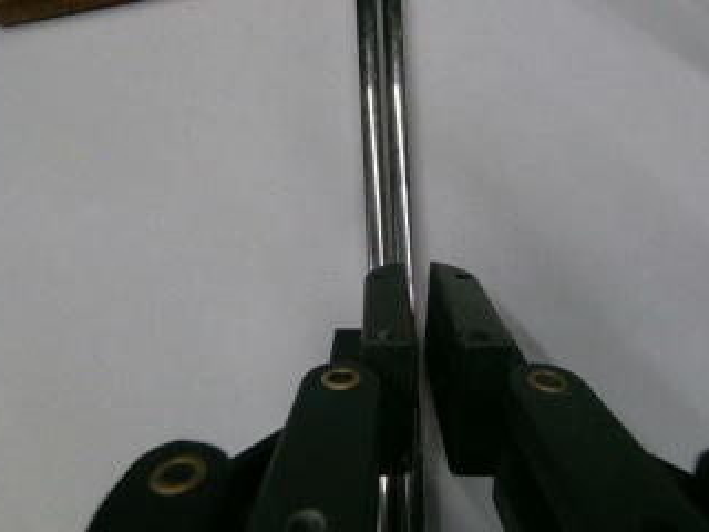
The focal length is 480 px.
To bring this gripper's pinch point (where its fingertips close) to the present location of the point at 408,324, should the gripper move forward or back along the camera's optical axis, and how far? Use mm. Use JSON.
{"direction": "back", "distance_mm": 34}

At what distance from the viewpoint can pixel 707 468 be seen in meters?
0.053

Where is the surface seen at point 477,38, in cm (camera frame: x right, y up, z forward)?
(3.9, 7.1, 14.9)

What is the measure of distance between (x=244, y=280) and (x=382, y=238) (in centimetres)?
3.8

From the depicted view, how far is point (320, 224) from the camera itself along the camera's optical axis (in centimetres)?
12.9

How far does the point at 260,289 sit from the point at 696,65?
14.1cm

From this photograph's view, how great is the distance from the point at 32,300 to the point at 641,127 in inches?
6.75

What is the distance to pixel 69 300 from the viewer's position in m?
0.128

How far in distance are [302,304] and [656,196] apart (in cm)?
9.5

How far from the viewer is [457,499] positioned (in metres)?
0.082

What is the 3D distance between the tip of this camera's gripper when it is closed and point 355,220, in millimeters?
22

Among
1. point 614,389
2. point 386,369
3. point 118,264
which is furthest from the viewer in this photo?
point 118,264

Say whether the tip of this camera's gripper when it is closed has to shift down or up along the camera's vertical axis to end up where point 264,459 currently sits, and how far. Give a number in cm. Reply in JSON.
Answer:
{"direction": "down", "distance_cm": 1.9}

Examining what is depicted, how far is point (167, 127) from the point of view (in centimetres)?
14.7

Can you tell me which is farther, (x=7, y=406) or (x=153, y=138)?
(x=153, y=138)

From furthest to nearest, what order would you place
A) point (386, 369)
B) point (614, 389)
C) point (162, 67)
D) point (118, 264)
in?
point (162, 67) > point (118, 264) > point (614, 389) > point (386, 369)

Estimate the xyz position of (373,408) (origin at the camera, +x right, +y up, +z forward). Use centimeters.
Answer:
(0.2, -1.8, 6.2)

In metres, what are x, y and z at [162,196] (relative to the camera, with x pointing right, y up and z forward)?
(-0.054, 0.020, 0.137)

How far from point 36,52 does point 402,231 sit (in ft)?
0.485

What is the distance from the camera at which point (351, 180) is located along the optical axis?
128 millimetres

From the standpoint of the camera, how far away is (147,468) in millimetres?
56

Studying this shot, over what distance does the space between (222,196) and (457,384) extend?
0.295 feet

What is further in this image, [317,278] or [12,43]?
[12,43]

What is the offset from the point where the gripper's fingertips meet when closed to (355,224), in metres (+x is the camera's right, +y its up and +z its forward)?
(-0.012, 0.016, 0.006)

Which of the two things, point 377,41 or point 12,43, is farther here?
point 12,43

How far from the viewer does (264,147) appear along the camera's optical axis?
0.140 meters

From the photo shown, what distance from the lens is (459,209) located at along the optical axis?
126mm
